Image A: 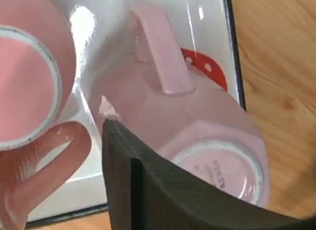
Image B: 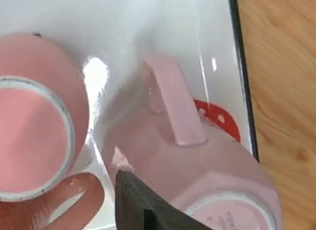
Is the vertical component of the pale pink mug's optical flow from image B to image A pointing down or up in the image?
up
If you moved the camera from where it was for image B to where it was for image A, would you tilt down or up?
down
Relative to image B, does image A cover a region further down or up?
down
